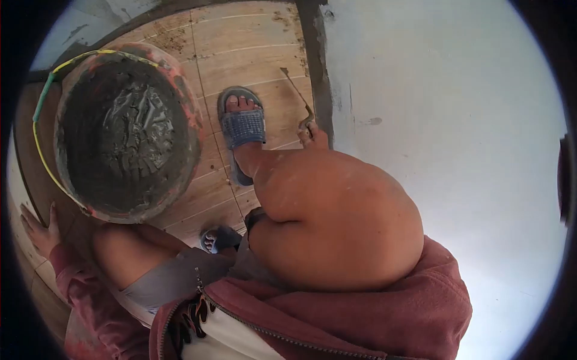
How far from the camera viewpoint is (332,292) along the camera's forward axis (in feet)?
0.418

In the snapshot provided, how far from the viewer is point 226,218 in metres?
0.539

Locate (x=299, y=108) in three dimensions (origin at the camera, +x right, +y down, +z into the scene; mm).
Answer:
(26, -216, 521)

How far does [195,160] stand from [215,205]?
0.285 m

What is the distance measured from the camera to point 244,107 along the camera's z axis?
41.2 cm

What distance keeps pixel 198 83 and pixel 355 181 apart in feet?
1.383

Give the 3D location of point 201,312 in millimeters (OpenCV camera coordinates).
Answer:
(-97, 144, 146)

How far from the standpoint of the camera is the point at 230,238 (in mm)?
555

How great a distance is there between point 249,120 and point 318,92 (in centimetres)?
24.0

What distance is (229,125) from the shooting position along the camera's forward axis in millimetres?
404

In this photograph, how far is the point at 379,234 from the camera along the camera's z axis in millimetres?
114

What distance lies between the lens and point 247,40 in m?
0.368

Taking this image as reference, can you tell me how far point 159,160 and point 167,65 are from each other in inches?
8.72

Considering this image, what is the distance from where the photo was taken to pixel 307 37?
43.3cm

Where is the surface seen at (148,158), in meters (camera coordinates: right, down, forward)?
(-0.306, -0.048, 0.308)

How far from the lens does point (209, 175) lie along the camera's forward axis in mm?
471
